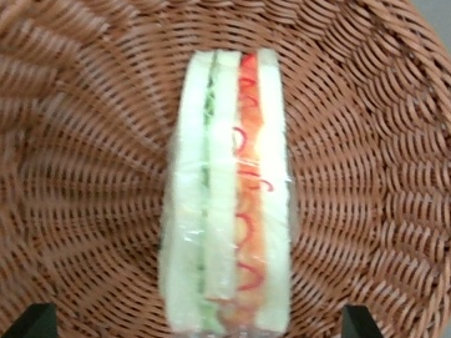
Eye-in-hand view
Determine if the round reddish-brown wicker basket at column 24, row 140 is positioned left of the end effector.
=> yes
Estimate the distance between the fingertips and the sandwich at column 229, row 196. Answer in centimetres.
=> 5.5 centimetres
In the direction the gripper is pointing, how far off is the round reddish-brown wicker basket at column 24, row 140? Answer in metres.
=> 0.124 metres
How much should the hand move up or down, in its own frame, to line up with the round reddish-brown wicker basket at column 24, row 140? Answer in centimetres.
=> up: 4.3 centimetres
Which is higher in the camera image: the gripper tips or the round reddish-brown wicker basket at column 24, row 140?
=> the round reddish-brown wicker basket at column 24, row 140
